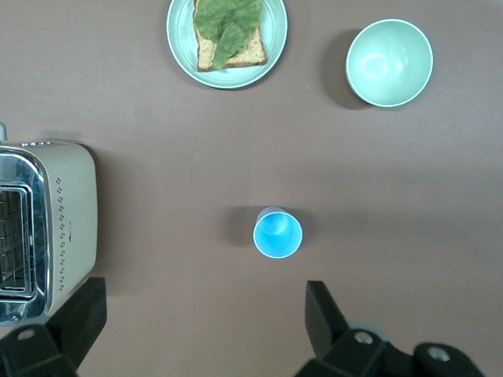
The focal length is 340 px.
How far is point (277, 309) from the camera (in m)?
0.645
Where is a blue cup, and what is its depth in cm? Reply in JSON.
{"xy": [279, 233], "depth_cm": 60.9}
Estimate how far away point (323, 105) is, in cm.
59.5
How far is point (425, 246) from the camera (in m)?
0.622
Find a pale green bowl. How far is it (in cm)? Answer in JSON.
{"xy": [389, 61], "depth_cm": 57.1}
